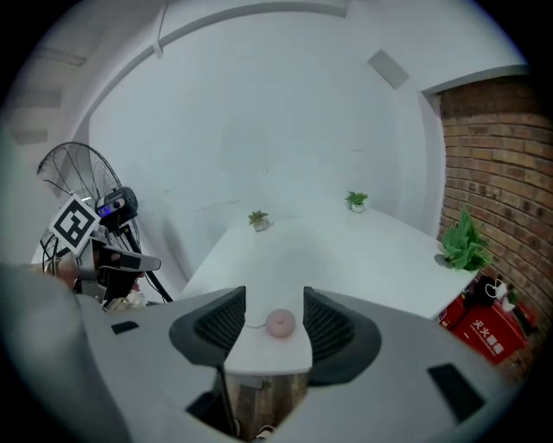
Between pixel [280, 264] and pixel [192, 201], the one lying at greater depth is pixel [192, 201].
Pixel [293, 330] is at a depth of 176 mm.
The camera sees pixel [362, 247] at a depth of 342 mm.
From where the picture was taken, pixel [359, 286] is about 227 mm away.
From where the picture was taken, pixel [216, 157] is about 548 mm away.
The distance from pixel [359, 286] to pixel [362, 247] is 155 mm.
The picture puts pixel [283, 292] at a depth of 259 mm.
